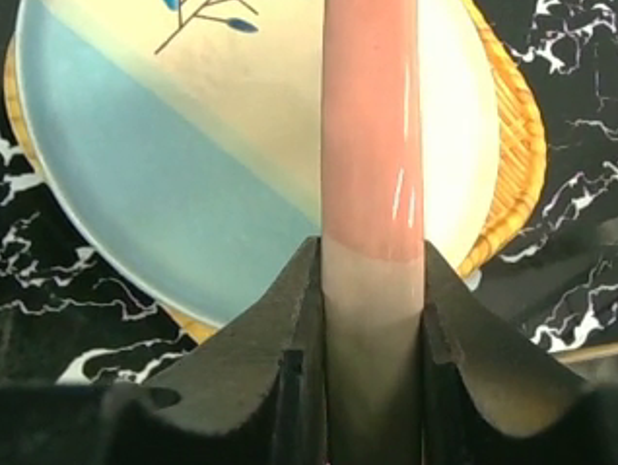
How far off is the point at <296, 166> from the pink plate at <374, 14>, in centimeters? Straight line: 18.0 cm.
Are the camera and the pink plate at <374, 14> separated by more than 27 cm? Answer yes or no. no
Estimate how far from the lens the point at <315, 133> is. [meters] The depth is 0.304 m.
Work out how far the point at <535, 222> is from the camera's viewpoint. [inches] Around 16.0 in.
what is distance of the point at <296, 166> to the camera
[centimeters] The depth is 29.8 cm.
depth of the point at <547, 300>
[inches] Looks like 15.7 in.
